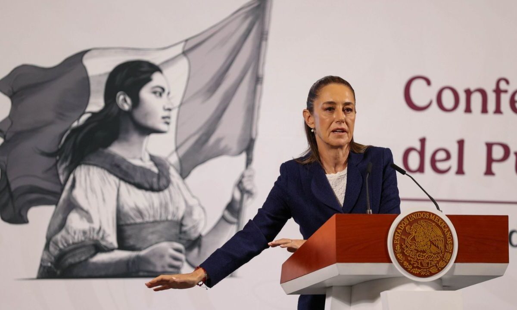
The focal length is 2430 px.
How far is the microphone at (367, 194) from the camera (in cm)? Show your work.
Opposite edges: (368, 163), (368, 214)
Actual size across the view ≈ 14.7 cm
Apparent size = 214 − 163 = 51 px
Distance = focal length × actual size ÷ apparent size = 2430 × 14.7 ÷ 51 = 700.4 cm
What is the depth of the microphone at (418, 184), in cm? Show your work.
Opposite edges: (390, 164), (442, 211)
Actual size across the view ≈ 20.0 cm
Apparent size = √((442 − 390)² + (211 − 164)²) = 70 px
Distance = focal length × actual size ÷ apparent size = 2430 × 20.0 ÷ 70 = 694.3 cm
